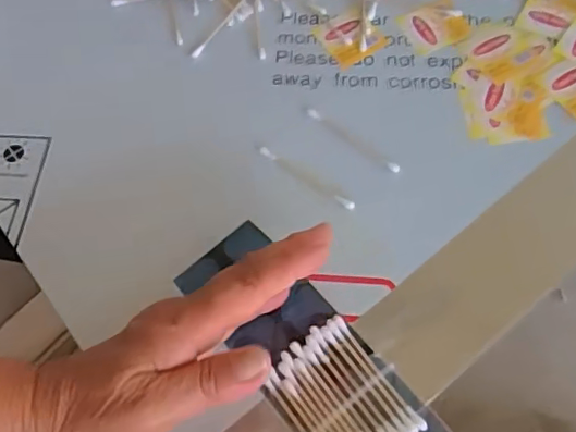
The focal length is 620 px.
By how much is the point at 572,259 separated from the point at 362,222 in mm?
120

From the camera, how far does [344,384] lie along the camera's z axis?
12.95 inches

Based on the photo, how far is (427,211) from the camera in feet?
1.230

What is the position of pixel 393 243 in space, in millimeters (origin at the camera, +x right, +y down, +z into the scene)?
(62, 16, 368)

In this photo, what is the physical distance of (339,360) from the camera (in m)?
0.337

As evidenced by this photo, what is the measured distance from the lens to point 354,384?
1.080 feet

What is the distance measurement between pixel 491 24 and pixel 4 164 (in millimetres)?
348

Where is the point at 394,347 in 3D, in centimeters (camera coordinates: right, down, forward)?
(5.9, 7.3, 34.4)

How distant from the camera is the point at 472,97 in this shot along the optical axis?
40.9cm

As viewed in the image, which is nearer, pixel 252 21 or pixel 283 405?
pixel 283 405

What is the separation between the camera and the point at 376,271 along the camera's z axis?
362 millimetres

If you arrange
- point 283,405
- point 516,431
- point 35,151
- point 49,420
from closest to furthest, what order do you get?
1. point 49,420
2. point 283,405
3. point 35,151
4. point 516,431

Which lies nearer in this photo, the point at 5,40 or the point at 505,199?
the point at 505,199

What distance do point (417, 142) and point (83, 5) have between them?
0.278 meters

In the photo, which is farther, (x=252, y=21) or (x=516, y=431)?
(x=516, y=431)

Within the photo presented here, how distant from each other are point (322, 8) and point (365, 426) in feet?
0.962

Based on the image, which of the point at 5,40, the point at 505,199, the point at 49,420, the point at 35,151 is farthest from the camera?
the point at 5,40

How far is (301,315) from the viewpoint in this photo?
0.352 meters

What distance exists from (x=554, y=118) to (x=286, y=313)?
21.3 cm

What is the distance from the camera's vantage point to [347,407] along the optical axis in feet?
1.061

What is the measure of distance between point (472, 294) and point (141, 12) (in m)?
0.312

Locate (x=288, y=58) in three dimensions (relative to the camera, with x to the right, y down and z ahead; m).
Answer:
(0.000, -0.111, 0.436)

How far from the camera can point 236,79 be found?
16.97 inches
